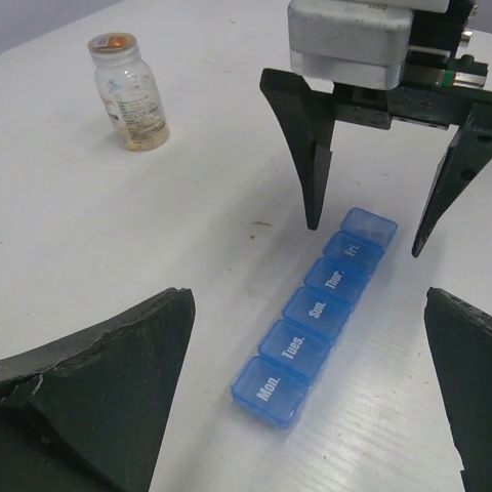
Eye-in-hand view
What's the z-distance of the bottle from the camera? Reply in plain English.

From the lens, the bottle is about 349 mm away.

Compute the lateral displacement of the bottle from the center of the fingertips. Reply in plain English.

The left/right displacement of the bottle relative to the tool tip is 160 mm to the left.

